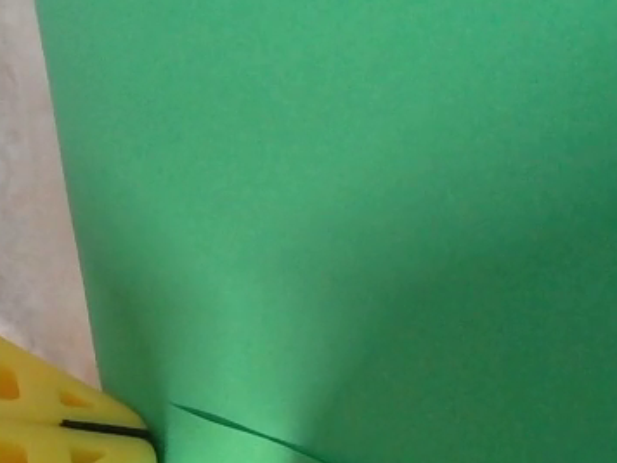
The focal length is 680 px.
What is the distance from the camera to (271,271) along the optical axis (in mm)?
91

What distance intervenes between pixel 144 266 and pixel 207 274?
0.016m

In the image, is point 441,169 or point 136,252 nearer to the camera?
point 441,169

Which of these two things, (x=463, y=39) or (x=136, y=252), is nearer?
(x=463, y=39)

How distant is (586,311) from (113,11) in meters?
0.083

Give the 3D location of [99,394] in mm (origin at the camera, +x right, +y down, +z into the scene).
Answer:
(-37, 29, 116)

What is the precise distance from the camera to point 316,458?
9.0 centimetres

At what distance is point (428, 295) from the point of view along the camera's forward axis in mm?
75

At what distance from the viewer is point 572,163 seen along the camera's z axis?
6.3 centimetres

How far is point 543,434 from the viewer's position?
0.221 ft

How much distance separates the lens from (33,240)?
0.448 ft

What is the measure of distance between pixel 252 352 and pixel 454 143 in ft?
0.141

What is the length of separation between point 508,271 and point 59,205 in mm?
89

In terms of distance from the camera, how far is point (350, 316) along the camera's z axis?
8.3cm

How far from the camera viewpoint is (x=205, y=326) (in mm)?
103

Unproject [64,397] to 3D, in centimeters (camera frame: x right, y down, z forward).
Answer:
(-4.1, 2.8, 11.2)

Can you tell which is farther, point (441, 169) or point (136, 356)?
point (136, 356)

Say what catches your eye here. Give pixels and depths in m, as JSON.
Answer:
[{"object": "paper", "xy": [383, 149], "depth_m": 0.077}]
